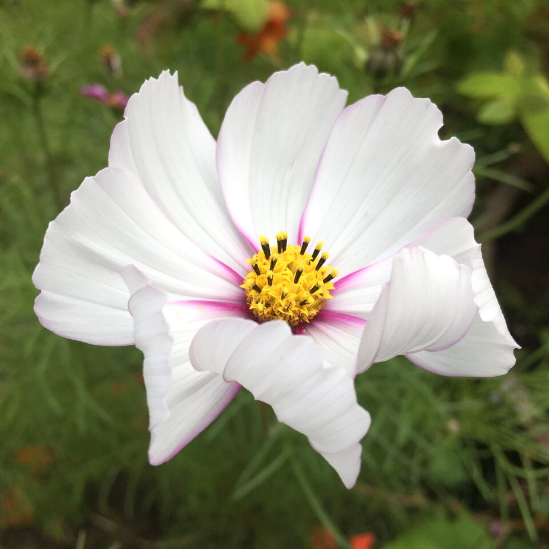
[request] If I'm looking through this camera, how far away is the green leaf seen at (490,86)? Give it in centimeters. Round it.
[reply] It's 23 cm away.
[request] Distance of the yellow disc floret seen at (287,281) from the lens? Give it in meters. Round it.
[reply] About 0.15 m from the camera.
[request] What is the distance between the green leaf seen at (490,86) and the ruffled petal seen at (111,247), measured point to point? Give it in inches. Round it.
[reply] Roughly 5 in in a straight line.
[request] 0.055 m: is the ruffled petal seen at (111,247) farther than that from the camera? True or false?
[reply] True.
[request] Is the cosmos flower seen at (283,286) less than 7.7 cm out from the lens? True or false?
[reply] False.
